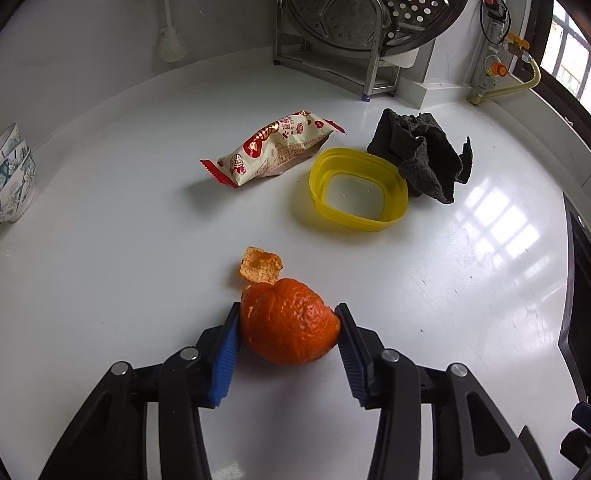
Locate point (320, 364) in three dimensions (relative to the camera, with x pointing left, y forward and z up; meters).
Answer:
(-0.014, 0.113, -0.064)

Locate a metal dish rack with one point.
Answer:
[329, 36]

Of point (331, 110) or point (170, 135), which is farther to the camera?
point (331, 110)

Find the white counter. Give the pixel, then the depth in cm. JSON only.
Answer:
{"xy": [132, 260], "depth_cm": 13.9}

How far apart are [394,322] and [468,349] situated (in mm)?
62

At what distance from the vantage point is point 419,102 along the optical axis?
292mm

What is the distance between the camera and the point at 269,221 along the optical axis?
162 mm

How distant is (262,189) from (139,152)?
0.16 m

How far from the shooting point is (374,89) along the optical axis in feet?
0.91

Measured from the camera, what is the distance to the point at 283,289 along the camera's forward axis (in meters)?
0.10

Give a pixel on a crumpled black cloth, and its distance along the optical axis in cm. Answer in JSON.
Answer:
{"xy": [424, 153], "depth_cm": 13.7}

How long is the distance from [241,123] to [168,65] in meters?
0.20

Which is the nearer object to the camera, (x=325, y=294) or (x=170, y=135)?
(x=325, y=294)

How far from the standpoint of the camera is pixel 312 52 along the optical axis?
0.36 m

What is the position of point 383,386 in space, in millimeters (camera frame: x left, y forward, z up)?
(-30, 65, -48)

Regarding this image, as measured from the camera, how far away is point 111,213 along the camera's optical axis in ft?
0.53

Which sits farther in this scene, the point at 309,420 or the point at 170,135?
the point at 170,135

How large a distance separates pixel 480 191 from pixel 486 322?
0.15 meters

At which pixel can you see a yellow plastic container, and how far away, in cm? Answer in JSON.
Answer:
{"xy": [317, 197], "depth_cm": 17.0}

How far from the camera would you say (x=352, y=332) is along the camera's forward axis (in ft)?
0.30

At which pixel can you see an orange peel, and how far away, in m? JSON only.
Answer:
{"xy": [262, 266], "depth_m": 0.135}

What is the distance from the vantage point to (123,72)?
22.1 cm
